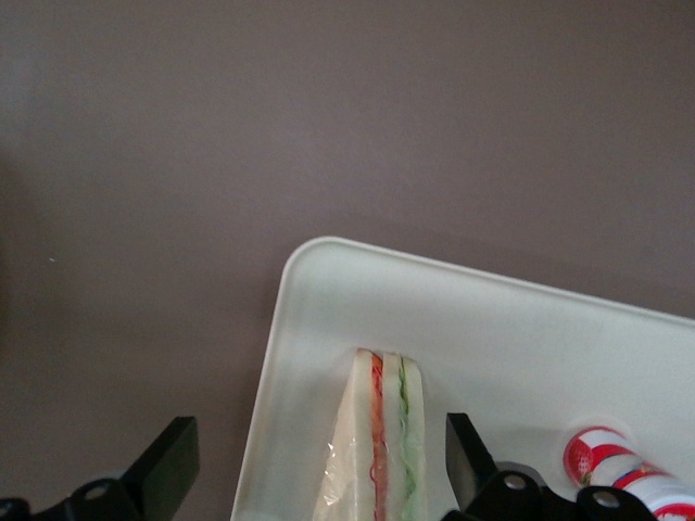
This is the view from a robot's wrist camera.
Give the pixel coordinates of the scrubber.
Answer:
Not in frame.
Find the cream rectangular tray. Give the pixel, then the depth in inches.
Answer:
column 327, row 282, 11.8 inches
